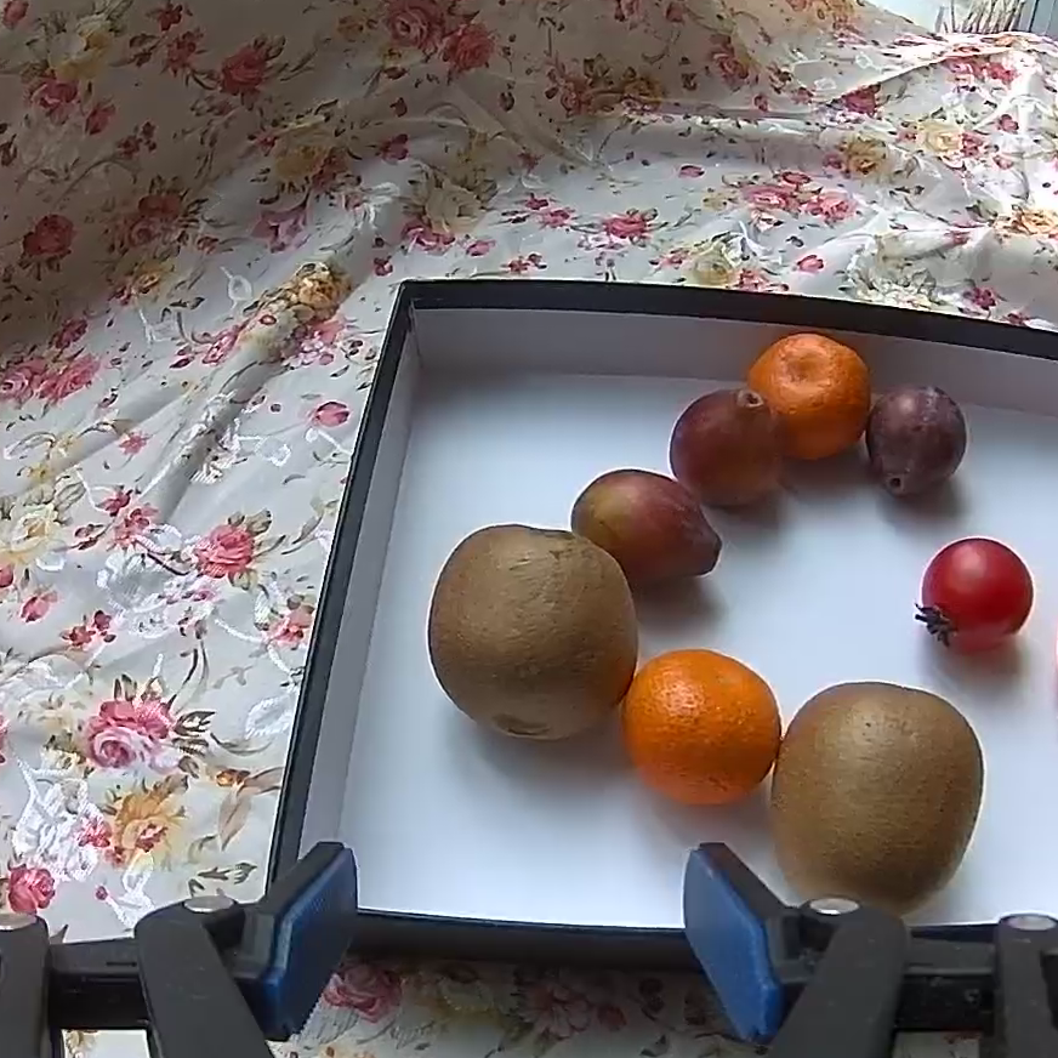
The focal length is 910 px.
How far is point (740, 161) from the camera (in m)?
0.41
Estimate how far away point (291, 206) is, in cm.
36.4
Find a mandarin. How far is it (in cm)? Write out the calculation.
Position in the image: (700, 717)
Endpoints: (623, 726), (780, 726)
Apparent size = 780 − 623 = 157 px
True size ≈ 3.8 cm
Distance = focal length × true size ÷ apparent size = 910 × 3.8 ÷ 157 = 22.0 cm
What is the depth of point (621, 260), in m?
0.36
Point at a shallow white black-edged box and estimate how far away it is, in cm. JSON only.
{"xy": [505, 394], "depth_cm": 31.1}
